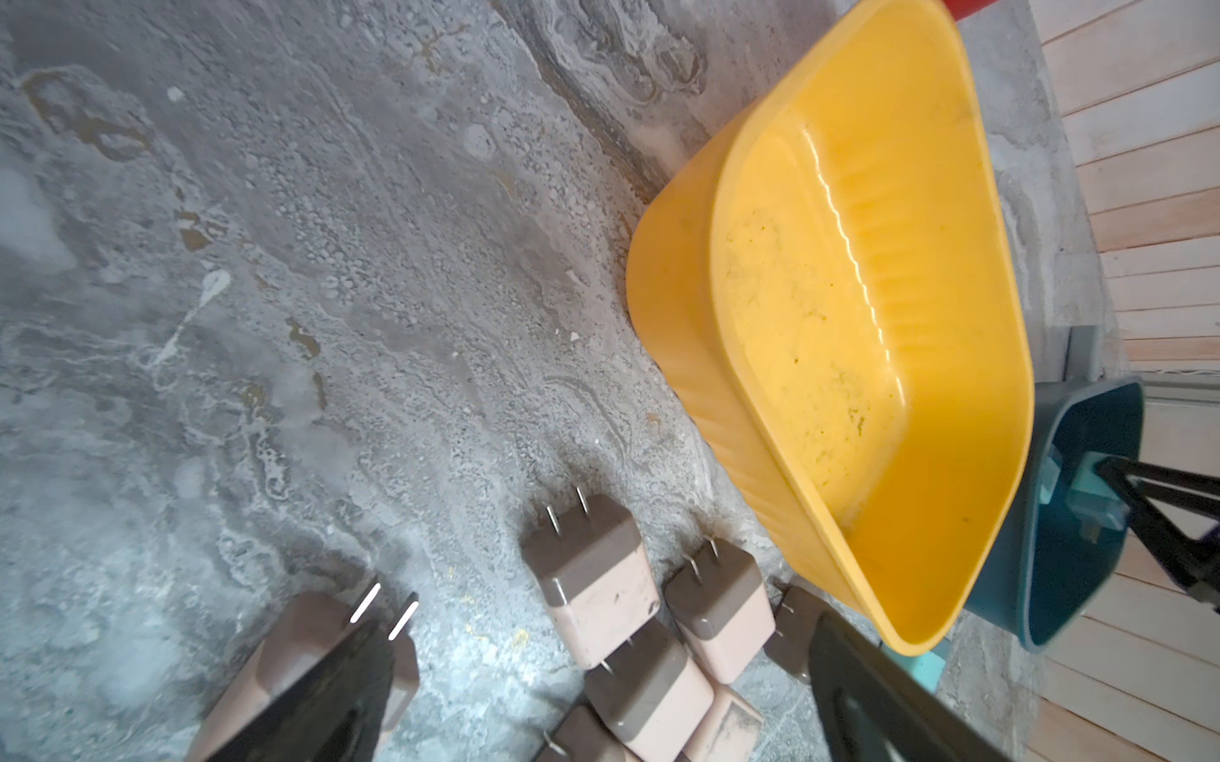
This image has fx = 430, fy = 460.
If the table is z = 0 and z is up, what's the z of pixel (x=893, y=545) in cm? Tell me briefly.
Measured up from the table, pixel (x=893, y=545) is at 3.3 centimeters.

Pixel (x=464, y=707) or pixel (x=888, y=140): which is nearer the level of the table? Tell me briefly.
Of pixel (x=464, y=707) and pixel (x=888, y=140), pixel (x=464, y=707) is lower.

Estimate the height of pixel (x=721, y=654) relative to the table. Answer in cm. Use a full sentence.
Relative to the table, the height of pixel (x=721, y=654) is 2.7 centimeters.

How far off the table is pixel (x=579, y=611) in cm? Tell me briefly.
Measured up from the table, pixel (x=579, y=611) is at 2.7 centimeters.

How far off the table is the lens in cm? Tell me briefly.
The lens's height over the table is 15.2 centimeters.

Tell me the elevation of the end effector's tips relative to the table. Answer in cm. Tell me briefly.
The fingertips are 7.4 centimeters off the table.

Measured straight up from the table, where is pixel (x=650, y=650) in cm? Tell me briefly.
Pixel (x=650, y=650) is 2.1 centimeters above the table.

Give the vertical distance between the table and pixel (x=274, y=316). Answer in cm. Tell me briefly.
Pixel (x=274, y=316) is 0.0 centimeters above the table.

